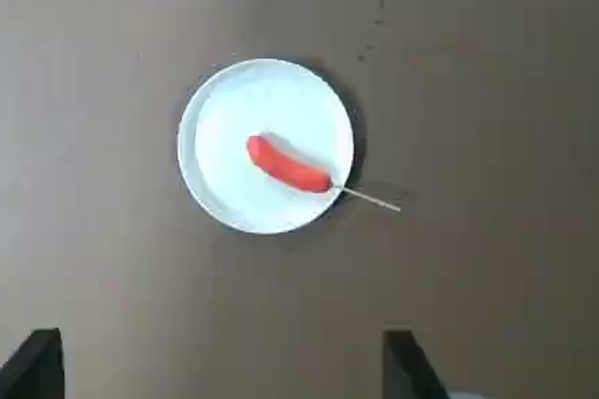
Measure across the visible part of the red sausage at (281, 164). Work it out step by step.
True size ~ 9.5 cm
Opposite edges: (246, 145), (327, 189)
Size in the image = sqrt((327 - 246)**2 + (189 - 145)**2) = 92 px
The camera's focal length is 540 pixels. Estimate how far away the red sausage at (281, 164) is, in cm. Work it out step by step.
Distance from the camera = focal length * true size / size in the image = 540 * 9.5 / 92 = 55.8 cm
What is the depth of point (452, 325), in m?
0.602
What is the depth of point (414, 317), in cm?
60.2
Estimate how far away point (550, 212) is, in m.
0.585
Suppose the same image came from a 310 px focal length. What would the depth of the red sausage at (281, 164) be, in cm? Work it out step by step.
Distance from the camera = focal length * true size / size in the image = 310 * 9.5 / 92 = 32.0 cm
